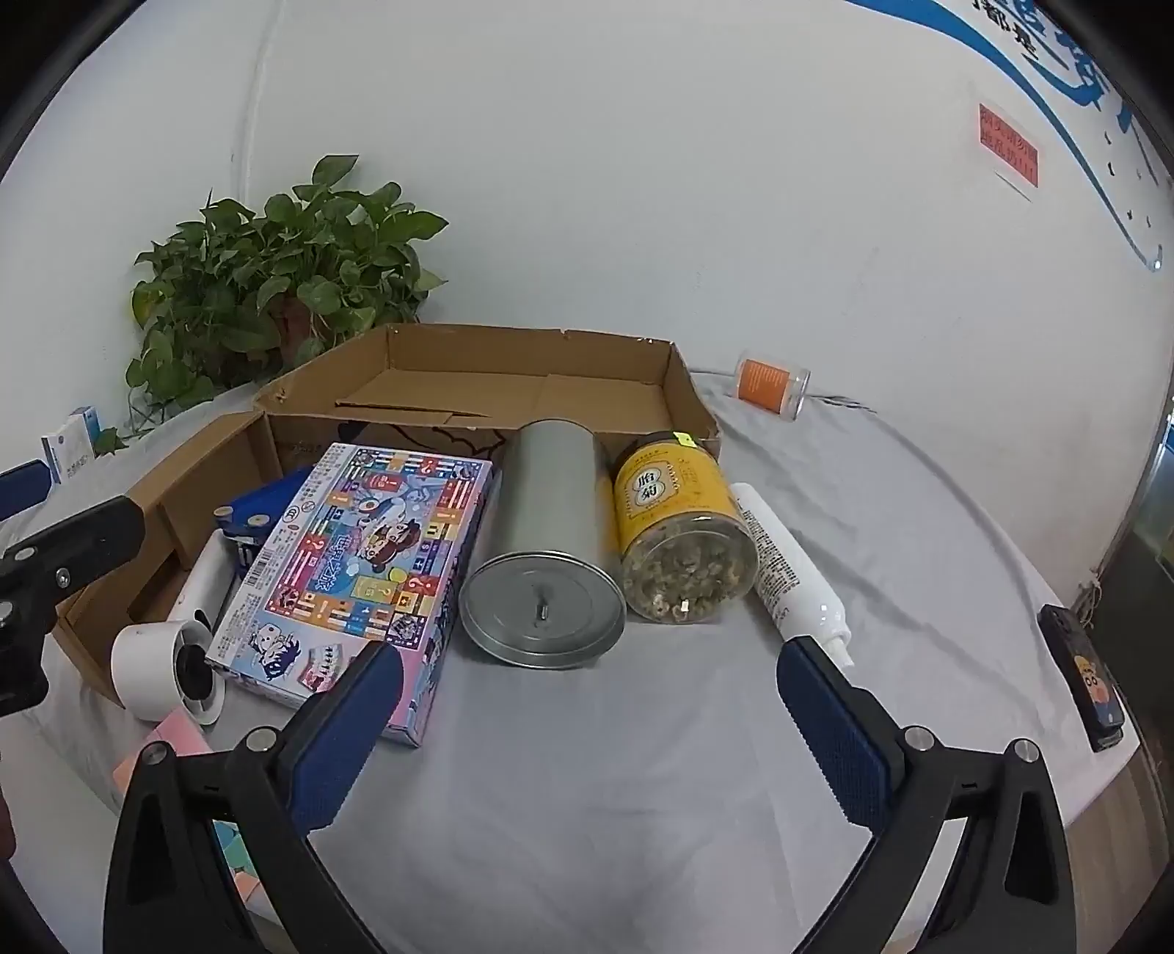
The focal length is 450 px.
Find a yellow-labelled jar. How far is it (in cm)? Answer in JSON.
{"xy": [683, 529], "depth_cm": 24.3}
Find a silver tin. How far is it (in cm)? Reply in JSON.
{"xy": [551, 558], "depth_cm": 20.4}
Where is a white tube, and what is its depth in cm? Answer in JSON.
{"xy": [786, 566], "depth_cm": 27.8}
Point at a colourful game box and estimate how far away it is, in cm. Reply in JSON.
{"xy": [360, 573], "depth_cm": 22.3}
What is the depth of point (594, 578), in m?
0.211
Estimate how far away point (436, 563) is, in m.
0.236
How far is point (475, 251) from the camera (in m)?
0.659
